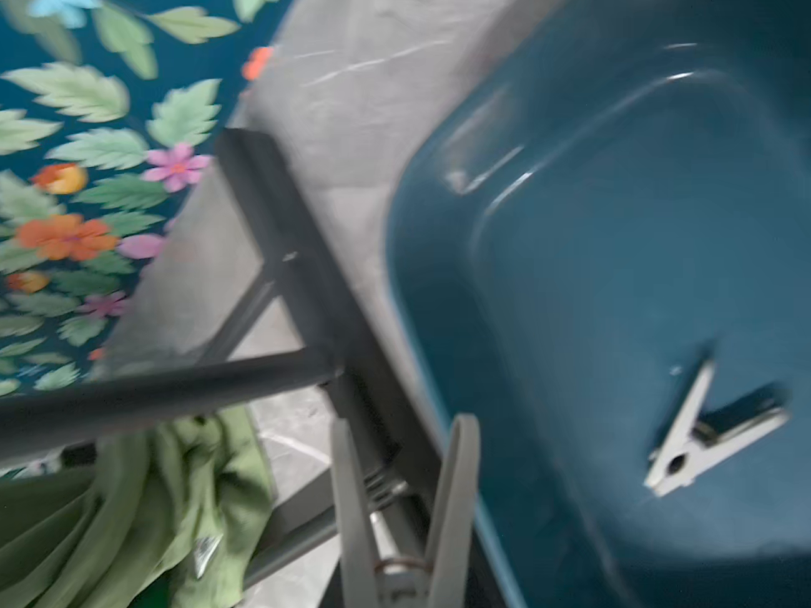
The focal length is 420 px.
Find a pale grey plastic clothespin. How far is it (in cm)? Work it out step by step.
Pixel: (404, 596)
Edge pixels: (341, 560), (467, 560)
Size in pixels = 467 - 341 = 126 px
True size ~ 2.2 cm
Depth = focal length * true size / size in pixels = 420 * 2.2 / 126 = 7.3 cm
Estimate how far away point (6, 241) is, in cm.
41.1
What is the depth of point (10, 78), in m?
0.30
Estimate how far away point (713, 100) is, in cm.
16.3
